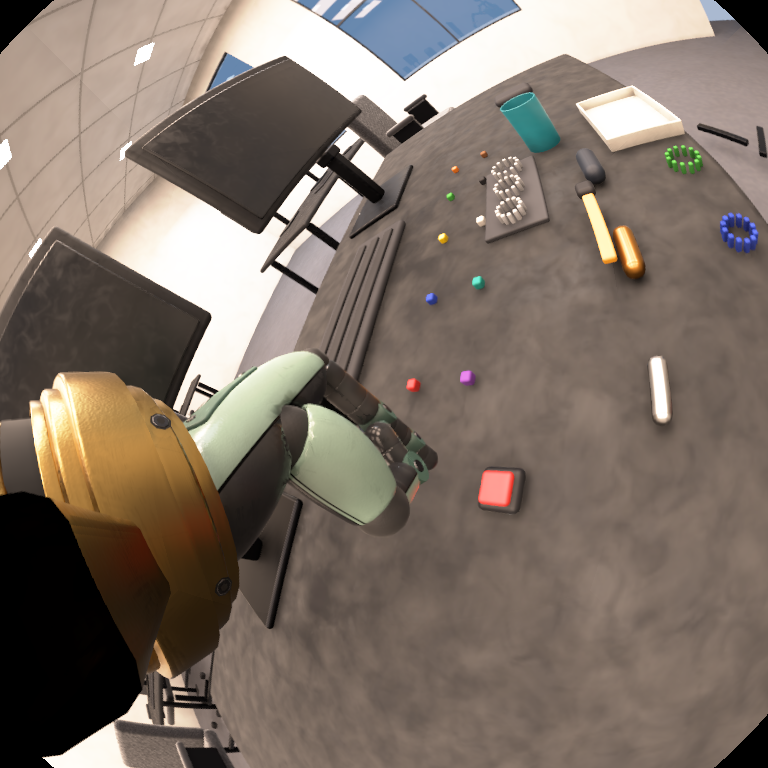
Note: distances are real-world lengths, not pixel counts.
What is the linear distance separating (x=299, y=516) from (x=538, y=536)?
1.067 feet

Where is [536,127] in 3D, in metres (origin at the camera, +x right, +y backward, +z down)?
(0.225, -0.297, -0.379)

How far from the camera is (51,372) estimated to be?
9.05 inches

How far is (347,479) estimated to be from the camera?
7.8 centimetres

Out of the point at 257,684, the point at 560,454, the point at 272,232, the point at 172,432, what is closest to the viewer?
the point at 172,432

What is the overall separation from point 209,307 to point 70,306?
5111mm

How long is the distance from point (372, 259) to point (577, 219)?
371 millimetres

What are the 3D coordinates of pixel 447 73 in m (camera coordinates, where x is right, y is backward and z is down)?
(0.715, -2.105, -3.498)

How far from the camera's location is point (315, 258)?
4.043m

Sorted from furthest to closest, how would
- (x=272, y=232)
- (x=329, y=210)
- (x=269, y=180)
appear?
(x=272, y=232), (x=329, y=210), (x=269, y=180)

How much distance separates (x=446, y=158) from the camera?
0.567 meters

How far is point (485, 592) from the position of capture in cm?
18.4

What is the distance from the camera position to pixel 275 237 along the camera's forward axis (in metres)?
5.453

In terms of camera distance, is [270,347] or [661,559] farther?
[270,347]

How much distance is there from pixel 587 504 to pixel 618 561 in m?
0.047

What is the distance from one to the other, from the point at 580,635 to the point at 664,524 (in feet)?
0.292

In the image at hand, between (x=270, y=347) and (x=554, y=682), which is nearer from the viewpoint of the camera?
(x=554, y=682)

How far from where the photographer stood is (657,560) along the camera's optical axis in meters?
0.110

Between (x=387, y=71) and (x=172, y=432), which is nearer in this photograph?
(x=172, y=432)

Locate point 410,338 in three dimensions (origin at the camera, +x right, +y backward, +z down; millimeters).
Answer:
(34, -383, -58)

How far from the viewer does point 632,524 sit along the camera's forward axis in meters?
0.134

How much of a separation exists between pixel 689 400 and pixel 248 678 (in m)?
0.697

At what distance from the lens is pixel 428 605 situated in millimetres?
210
